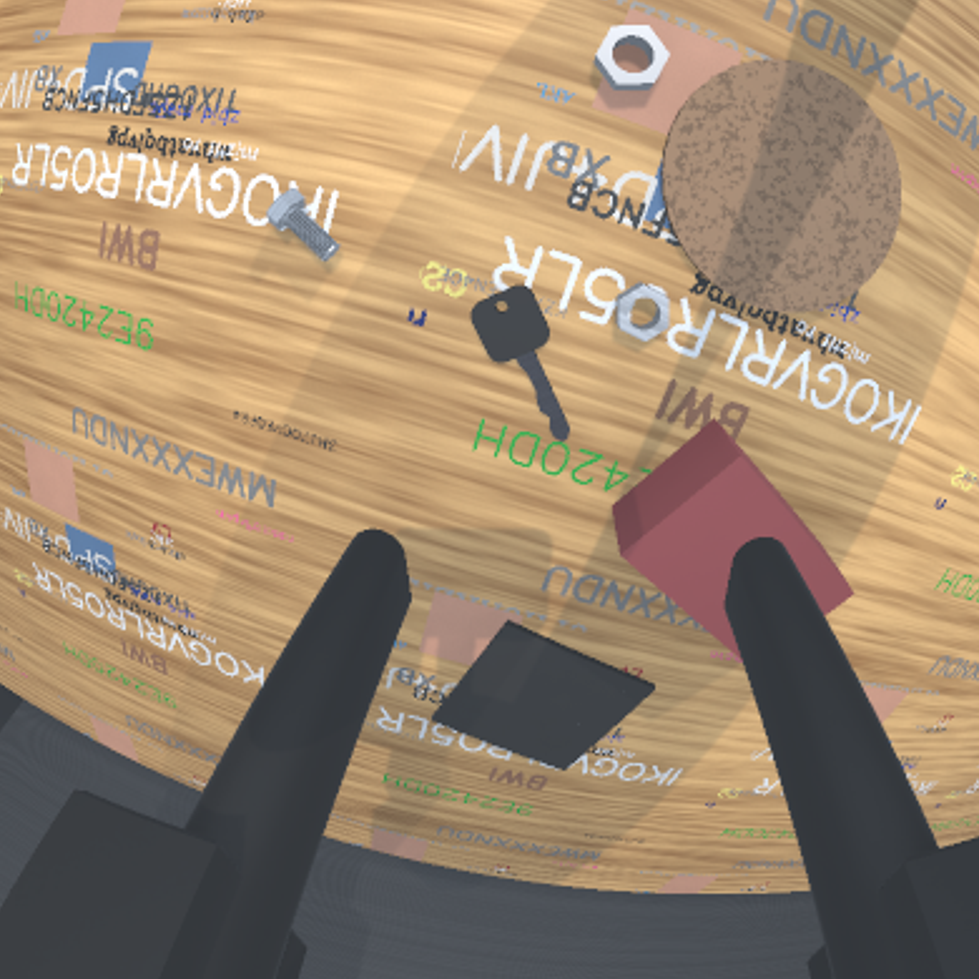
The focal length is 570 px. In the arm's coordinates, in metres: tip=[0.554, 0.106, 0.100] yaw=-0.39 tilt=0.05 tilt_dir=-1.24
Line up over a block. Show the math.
Block: at (709, 523)
Spot straight below the gripper: (563, 423)
Error right in the image ≈ 0.046 m
Error up in the image ≈ -0.022 m
Image right, in the arm's axes = (cos(yaw), sin(yaw)) = (cos(-0.39), sin(-0.39)) = (0.925, -0.380)
Image up, in the arm's axes = (-sin(yaw), cos(yaw)) = (0.380, 0.925)
Move = error right * image right + error up * image up = 0.046 * (0.925, -0.380) + (-0.022) * (0.380, 0.925) = (0.034, -0.038) m
New position = tip + move = (0.554, 0.106) + (0.034, -0.038) = (0.588, 0.068) m
Length of the move = sqrt(0.034^2 + (-0.038)^2) = 0.051 m
Lined up already (within 0.02 m)? 0.051 >= 0.02, so no
